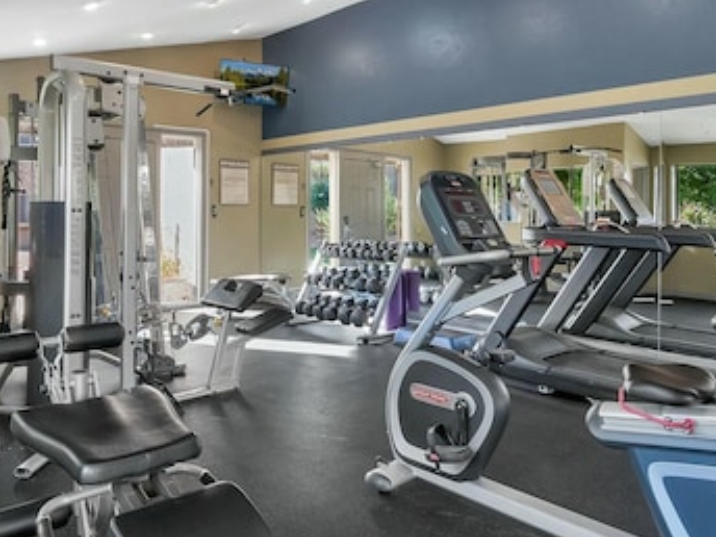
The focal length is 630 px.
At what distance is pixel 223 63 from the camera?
6.61 metres

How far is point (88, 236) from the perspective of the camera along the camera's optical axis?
271cm

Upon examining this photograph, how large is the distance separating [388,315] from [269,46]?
359 cm

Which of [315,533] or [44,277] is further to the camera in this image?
[44,277]

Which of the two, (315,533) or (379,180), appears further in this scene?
(379,180)

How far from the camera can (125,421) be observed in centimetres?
156

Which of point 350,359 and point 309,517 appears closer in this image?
point 309,517

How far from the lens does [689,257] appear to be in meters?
5.50

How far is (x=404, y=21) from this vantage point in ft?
19.1

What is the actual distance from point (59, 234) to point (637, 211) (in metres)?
4.10

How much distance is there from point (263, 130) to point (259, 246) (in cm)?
142

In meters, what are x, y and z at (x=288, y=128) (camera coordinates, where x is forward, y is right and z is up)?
(7.07, -0.82, 1.62)

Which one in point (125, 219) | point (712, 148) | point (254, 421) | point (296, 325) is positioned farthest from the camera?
point (296, 325)

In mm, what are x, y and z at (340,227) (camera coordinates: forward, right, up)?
(6732, -211, 447)

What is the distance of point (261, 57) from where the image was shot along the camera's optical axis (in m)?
7.26

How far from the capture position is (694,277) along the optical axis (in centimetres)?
554

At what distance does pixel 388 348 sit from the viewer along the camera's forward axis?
5.49m

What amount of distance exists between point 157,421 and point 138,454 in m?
0.19

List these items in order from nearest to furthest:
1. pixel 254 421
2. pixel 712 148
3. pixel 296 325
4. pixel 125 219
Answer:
pixel 125 219 < pixel 254 421 < pixel 712 148 < pixel 296 325

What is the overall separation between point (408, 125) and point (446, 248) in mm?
3450

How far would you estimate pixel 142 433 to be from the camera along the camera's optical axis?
4.89ft

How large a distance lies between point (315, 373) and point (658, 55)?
3282 mm

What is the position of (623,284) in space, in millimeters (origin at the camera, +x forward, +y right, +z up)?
(4774, 1880, -92)
